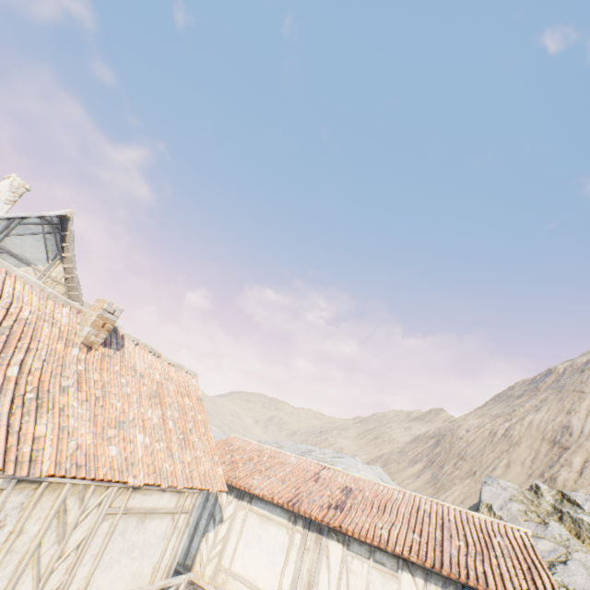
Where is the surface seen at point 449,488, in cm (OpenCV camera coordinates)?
(2076, 2596, 3966)

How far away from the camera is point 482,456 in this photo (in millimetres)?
44062

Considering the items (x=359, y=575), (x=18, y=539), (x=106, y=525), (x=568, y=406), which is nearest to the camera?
(x=18, y=539)

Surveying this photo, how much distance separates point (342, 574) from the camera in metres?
8.52

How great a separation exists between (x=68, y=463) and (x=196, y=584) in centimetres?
808

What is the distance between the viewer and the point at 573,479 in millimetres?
31938

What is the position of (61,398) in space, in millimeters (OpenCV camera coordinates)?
(-4515, 2004, 5699)

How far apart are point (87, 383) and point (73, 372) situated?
38 centimetres

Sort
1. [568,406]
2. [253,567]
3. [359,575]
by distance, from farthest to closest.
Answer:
[568,406] → [253,567] → [359,575]

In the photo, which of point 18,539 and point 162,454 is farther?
point 162,454

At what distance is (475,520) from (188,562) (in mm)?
9863

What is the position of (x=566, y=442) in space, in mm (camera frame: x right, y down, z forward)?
(35777, 19377, 38875)

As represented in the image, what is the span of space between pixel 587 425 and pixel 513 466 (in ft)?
38.7

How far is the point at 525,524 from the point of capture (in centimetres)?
1450

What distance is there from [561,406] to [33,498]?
2586 inches

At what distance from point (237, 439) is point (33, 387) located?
36.6ft

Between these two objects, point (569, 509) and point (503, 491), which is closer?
point (569, 509)

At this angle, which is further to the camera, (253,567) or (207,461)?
(253,567)

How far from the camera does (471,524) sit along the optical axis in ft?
31.9

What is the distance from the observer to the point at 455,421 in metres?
66.3

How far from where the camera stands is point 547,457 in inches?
1491

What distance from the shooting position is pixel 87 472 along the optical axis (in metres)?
5.27

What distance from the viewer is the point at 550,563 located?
11.8 m
